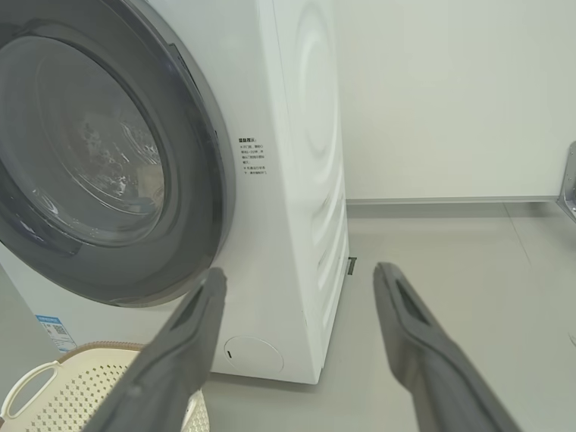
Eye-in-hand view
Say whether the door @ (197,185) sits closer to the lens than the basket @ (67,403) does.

yes

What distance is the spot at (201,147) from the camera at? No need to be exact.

Roughly 427 millimetres from the viewpoint.

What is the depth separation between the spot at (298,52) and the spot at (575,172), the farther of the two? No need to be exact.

Estimated 474 millimetres.

